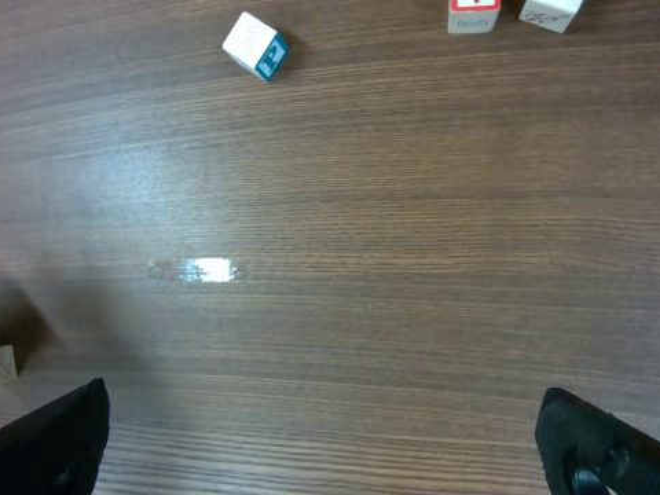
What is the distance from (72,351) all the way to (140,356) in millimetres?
67

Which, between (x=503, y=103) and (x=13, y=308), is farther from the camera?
(x=13, y=308)

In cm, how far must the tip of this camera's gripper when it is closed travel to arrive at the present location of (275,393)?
26.1

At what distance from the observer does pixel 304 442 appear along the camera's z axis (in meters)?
0.337

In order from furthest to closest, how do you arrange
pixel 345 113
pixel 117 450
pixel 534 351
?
1. pixel 117 450
2. pixel 345 113
3. pixel 534 351

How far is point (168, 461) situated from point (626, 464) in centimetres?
36.9

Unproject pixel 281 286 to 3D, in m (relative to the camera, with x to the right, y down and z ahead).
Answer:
(-0.037, 0.030, 0.340)

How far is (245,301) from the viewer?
345 millimetres

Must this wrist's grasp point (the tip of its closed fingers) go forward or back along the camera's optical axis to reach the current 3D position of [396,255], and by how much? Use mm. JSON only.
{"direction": "forward", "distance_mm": 227}

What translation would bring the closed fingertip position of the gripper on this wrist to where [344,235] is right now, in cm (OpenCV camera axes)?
(1.2, -4.3, 23.5)

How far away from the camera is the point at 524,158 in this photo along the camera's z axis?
30.4 centimetres

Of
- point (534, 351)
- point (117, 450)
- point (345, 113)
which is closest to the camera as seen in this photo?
point (534, 351)

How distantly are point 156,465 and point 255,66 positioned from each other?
0.323 m

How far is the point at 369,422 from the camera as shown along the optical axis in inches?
12.87

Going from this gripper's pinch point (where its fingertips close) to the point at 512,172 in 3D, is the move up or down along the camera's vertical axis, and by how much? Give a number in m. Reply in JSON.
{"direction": "up", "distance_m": 0.086}

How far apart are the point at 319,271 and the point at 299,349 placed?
2.42 inches

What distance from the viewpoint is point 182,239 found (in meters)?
0.356

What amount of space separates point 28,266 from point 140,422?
0.170 m

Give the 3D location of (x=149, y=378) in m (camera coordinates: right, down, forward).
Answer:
(-0.148, 0.108, 0.363)

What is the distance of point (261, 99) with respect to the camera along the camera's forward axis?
34.1 cm

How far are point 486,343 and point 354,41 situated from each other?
0.236m

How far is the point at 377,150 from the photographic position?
324 millimetres

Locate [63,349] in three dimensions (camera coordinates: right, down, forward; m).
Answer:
(-0.229, 0.088, 0.379)

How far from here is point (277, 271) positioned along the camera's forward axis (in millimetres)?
340

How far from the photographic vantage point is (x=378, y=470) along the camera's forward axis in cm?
32.6

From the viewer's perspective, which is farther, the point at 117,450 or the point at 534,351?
the point at 117,450

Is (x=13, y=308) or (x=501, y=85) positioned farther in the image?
(x=13, y=308)
